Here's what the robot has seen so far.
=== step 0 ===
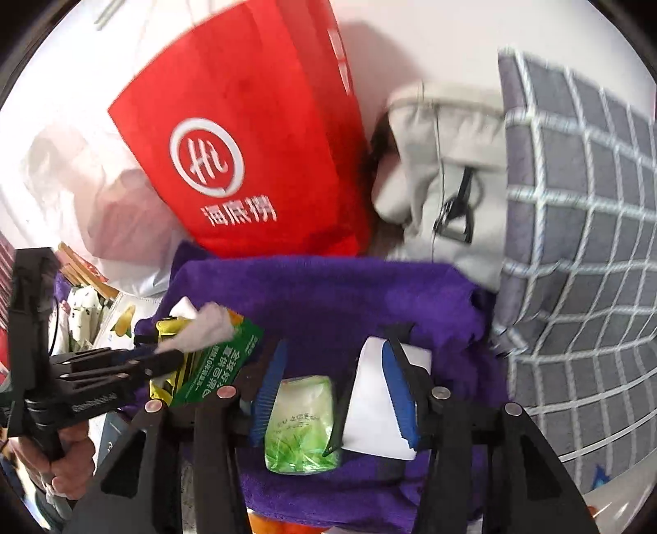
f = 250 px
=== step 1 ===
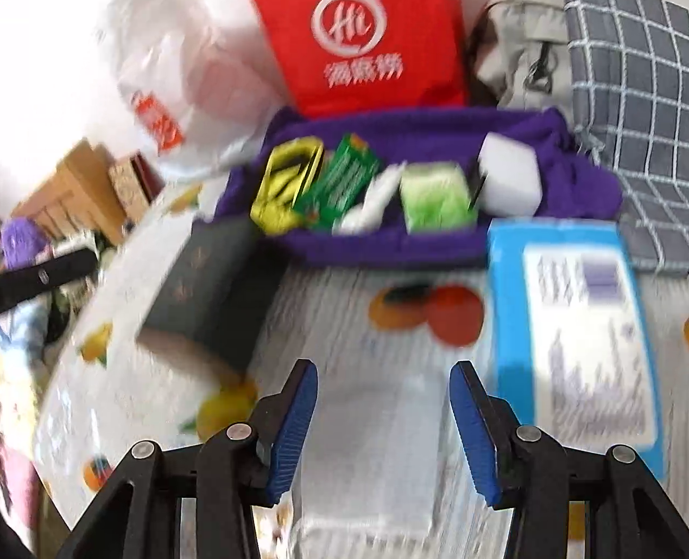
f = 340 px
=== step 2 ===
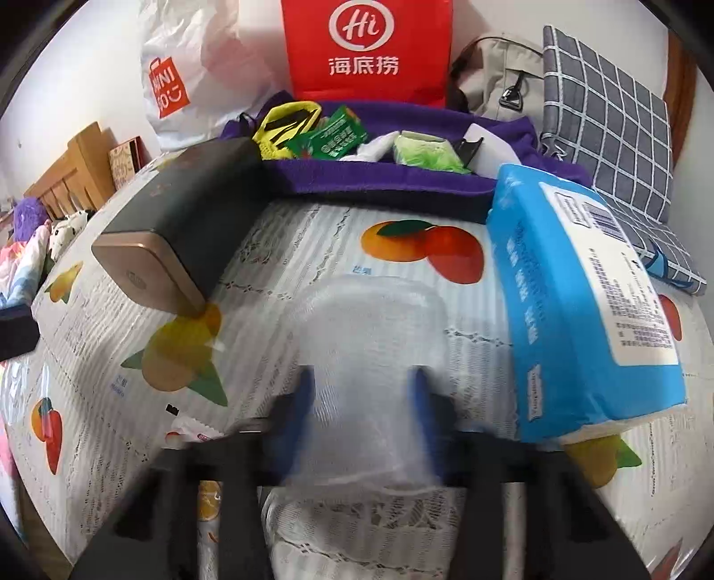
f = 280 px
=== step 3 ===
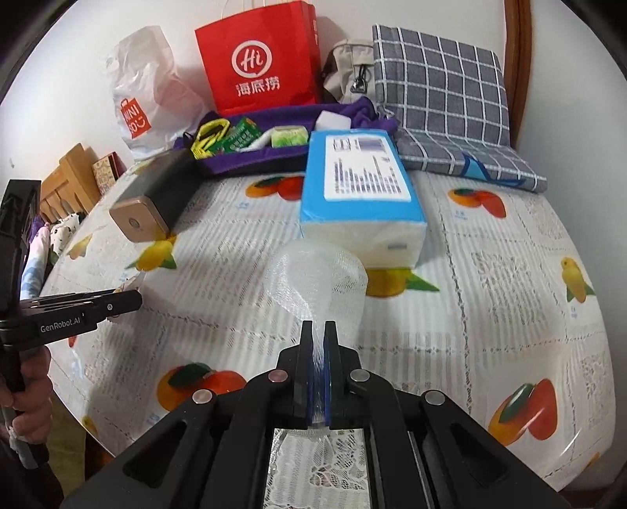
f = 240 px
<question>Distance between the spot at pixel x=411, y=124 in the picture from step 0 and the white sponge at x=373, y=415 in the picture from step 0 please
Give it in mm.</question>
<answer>~201 mm.</answer>
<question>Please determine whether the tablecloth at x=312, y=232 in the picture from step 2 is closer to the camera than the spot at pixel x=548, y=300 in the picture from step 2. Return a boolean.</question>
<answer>False</answer>
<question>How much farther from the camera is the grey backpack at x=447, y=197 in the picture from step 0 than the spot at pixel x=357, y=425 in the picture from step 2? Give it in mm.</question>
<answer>69 mm.</answer>
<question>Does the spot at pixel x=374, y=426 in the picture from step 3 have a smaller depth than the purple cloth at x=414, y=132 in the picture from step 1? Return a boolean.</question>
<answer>True</answer>
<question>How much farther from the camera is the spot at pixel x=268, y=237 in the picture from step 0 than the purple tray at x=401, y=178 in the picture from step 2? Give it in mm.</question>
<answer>85 mm.</answer>
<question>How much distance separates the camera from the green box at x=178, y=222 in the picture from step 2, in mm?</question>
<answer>~114 mm.</answer>
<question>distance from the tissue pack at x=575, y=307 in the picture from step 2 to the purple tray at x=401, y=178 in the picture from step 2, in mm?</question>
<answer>~134 mm.</answer>
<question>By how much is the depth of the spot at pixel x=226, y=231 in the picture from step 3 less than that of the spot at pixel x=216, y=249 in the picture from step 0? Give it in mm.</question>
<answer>60 mm.</answer>
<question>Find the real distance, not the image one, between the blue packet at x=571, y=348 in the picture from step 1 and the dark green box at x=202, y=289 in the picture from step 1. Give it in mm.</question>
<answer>~230 mm.</answer>
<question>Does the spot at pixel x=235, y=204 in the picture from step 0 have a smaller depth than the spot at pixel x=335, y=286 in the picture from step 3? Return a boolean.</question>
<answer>False</answer>
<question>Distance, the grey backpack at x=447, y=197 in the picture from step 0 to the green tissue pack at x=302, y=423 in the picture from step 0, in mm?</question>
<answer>~202 mm.</answer>
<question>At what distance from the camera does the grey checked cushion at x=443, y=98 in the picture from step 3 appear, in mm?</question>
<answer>~300 mm.</answer>
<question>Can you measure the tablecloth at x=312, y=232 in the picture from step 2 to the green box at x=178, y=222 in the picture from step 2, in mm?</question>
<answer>~94 mm.</answer>
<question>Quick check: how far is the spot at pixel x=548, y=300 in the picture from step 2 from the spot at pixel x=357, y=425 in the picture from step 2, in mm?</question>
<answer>~96 mm.</answer>
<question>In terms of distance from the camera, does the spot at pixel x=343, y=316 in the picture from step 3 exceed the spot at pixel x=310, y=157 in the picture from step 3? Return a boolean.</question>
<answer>False</answer>
